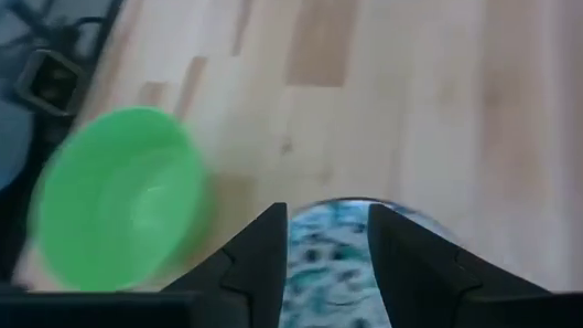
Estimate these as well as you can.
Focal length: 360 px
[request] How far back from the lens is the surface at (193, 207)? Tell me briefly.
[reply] In this image, the depth of the surface at (193, 207) is roughly 20.5 cm.
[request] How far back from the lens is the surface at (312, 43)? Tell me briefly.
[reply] In this image, the depth of the surface at (312, 43) is roughly 27.8 cm.
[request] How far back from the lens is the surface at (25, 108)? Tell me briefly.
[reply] In this image, the depth of the surface at (25, 108) is roughly 28.3 cm.
